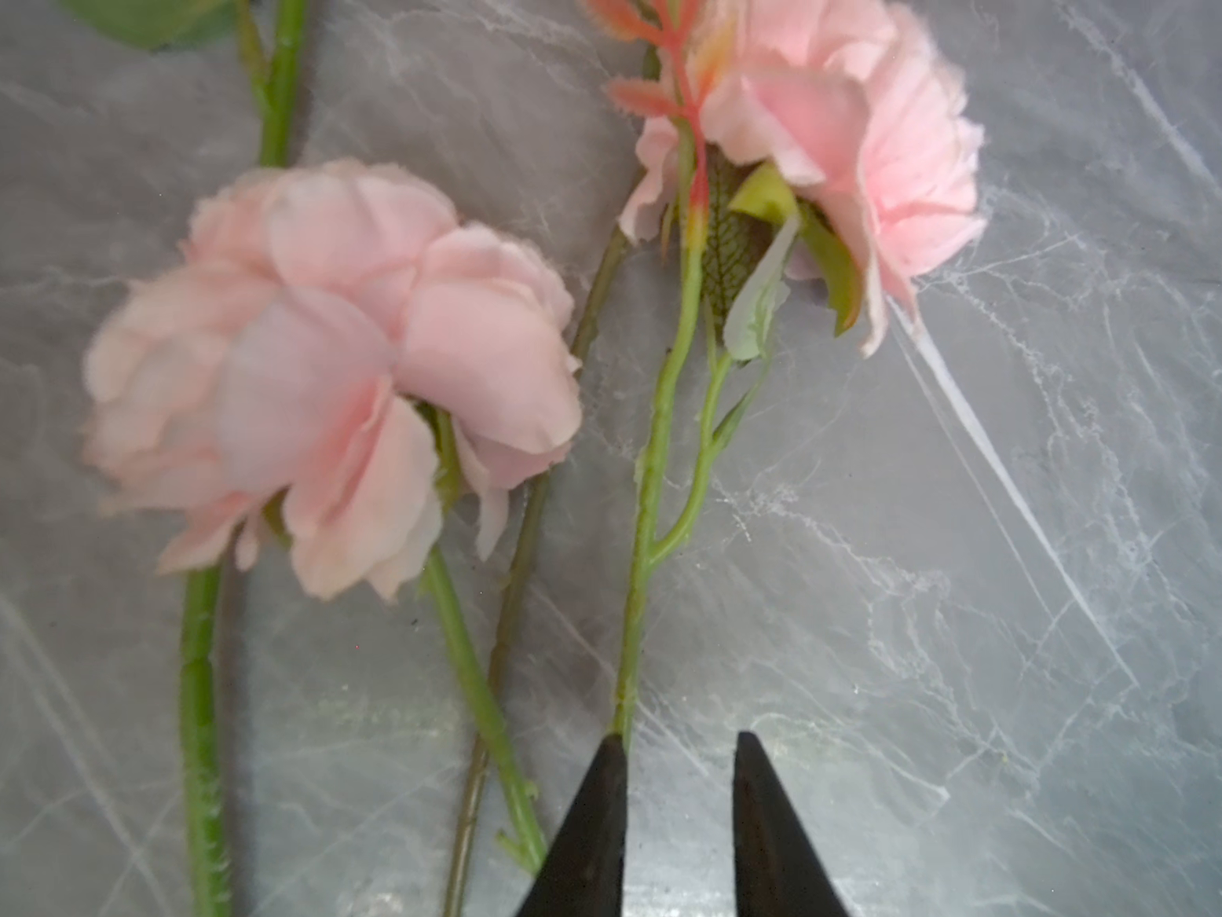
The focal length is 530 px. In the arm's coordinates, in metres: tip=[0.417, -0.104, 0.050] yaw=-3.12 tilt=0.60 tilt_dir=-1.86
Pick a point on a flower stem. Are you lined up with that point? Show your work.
Flower stem: pixel (456, 911)
Where the gripper would land if lowered vertically: (646, 699)
Gap right in the image ≈ -0.043 m
Gap up in the image ≈ -0.040 m
Image right, in the arm's axes = (cos(yaw), sin(yaw)) = (cos(-3.12), sin(-3.12)) = (-1.000, -0.022)
Image up, in the arm's axes = (-sin(yaw), cos(yaw)) = (0.022, -1.000)
Move = gap right * image right + gap up * image up = -0.043 * (-1.000, -0.022) + (-0.040) * (0.022, -1.000) = (0.042, 0.041) m
New position = tip + move = (0.417, -0.104) + (0.042, 0.041) = (0.459, -0.063) m
Distance to move = sqrt(0.042^2 + 0.041^2) = 0.059 m
Lined up (within 0.02 m)? 0.059 >= 0.02, so no
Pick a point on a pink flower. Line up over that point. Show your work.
Pink flower: pixel (335, 302)
Where the gripper would land if lowered vertically: (646, 699)
Gap right in the image ≈ -0.052 m
Gap up in the image ≈ 0.070 m
Image right, in the arm's axes = (cos(yaw), sin(yaw)) = (cos(-3.12), sin(-3.12)) = (-1.000, -0.022)
Image up, in the arm's axes = (-sin(yaw), cos(yaw)) = (0.022, -1.000)
Move = gap right * image right + gap up * image up = -0.052 * (-1.000, -0.022) + 0.070 * (0.022, -1.000) = (0.054, -0.069) m
New position = tip + move = (0.417, -0.104) + (0.054, -0.069) = (0.471, -0.173) m
Distance to move = sqrt(0.054^2 + (-0.069)^2) = 0.088 m
Already lined up (within 0.02 m)? 0.088 >= 0.02, so no
